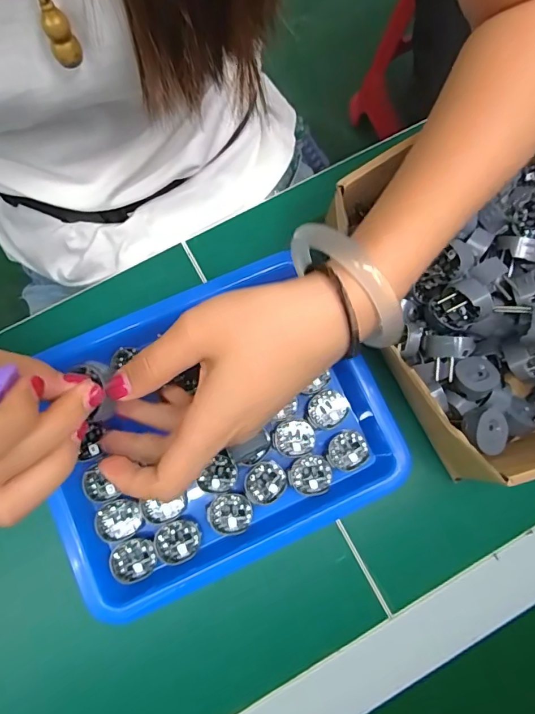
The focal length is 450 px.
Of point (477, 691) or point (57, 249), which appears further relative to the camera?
point (477, 691)

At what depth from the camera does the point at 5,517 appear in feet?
0.581

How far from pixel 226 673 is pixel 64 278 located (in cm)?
32.0

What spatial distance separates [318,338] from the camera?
0.191m

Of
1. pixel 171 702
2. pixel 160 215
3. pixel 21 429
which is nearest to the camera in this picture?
pixel 21 429

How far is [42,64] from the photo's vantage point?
186 millimetres

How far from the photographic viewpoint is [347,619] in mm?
288

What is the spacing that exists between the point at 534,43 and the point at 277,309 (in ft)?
0.554

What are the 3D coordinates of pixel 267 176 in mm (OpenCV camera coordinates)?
(0, -154, 379)

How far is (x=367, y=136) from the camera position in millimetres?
1076

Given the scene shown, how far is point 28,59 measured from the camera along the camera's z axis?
0.599ft

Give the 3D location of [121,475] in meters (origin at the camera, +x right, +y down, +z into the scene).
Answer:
(-0.068, 0.055, 0.207)

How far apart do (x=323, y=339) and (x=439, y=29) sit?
20.10 inches

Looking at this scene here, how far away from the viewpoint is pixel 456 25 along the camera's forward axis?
0.445 meters

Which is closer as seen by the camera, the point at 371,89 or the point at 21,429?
the point at 21,429

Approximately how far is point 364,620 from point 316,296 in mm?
223

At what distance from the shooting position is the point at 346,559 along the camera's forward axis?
11.55 inches

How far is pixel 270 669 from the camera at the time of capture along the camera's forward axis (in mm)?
281

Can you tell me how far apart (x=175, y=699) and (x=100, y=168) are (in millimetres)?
338

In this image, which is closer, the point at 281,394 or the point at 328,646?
the point at 281,394

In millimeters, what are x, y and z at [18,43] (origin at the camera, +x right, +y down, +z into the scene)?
(-99, -124, 177)

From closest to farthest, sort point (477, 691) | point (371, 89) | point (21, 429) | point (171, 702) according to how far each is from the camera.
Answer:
point (21, 429) < point (171, 702) < point (477, 691) < point (371, 89)

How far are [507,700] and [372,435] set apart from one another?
2.789 feet
